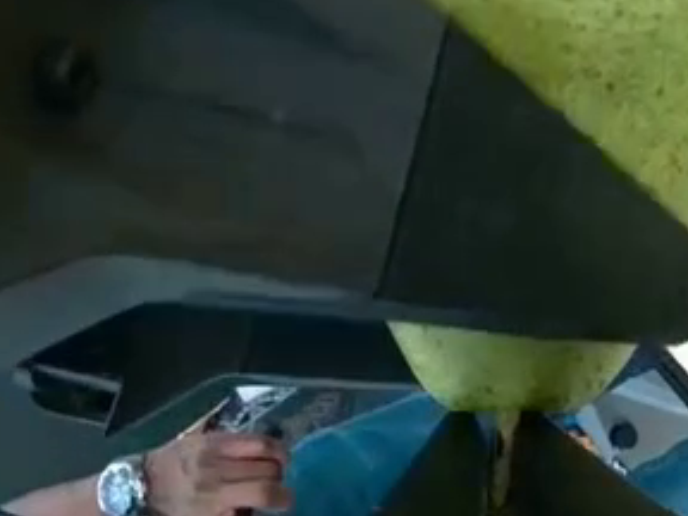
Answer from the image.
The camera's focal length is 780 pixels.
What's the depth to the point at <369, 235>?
The point at <369, 235> sits about 0.073 metres away.
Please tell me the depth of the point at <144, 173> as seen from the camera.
Roughly 0.070 metres.
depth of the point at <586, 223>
Its depth is about 0.081 metres.
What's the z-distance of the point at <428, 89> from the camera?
0.077 metres or so.
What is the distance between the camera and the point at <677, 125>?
Looks like 0.088 metres.
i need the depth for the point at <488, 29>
Maybe 0.084 metres.
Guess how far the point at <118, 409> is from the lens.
The camera is 0.134 metres from the point at <118, 409>.
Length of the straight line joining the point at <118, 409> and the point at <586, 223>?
Estimated: 0.088 metres.
